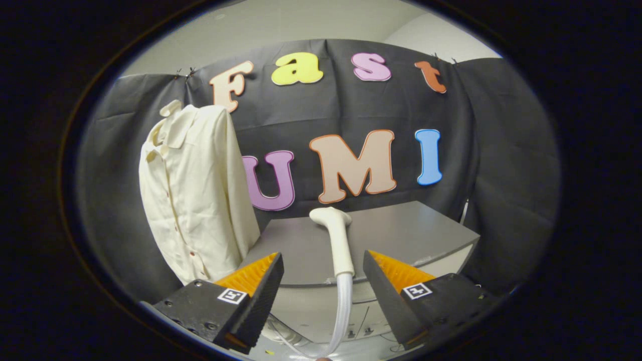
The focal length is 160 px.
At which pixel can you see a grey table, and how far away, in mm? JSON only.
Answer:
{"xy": [401, 235], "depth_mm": 333}

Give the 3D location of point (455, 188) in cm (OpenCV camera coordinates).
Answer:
(67.1, 2.4, 63.8)

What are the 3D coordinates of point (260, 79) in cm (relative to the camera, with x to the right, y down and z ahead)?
(-30.3, -55.4, 54.2)

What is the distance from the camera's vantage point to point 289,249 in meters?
0.34

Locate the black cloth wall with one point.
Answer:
(501, 150)

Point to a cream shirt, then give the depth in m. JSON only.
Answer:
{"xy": [195, 190], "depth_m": 0.255}

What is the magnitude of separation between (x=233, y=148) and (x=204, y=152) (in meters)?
0.07

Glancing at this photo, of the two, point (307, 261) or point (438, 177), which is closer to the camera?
point (307, 261)

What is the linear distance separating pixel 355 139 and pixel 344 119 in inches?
4.06

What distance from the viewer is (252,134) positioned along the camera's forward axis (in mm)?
600

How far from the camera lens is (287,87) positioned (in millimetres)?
559

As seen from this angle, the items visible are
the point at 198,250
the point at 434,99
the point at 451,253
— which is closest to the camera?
the point at 451,253

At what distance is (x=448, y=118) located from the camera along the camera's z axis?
1.878 ft

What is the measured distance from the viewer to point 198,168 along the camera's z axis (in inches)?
10.04

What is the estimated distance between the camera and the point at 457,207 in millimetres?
670

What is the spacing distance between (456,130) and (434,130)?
0.17 metres

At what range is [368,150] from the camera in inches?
24.39

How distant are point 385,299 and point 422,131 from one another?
750mm

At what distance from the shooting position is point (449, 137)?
596mm

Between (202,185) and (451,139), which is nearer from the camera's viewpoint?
(202,185)
